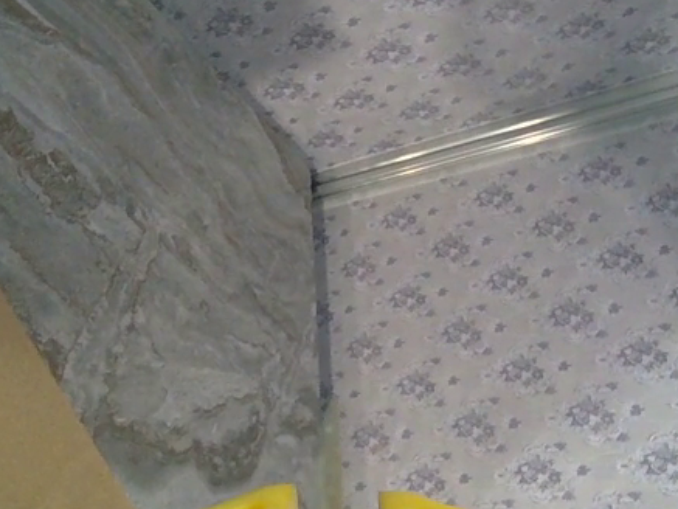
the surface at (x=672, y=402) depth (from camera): 0.640 metres
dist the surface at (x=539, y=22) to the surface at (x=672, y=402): 0.425 metres
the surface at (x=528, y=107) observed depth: 0.786 metres
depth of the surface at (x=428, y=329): 0.779 metres
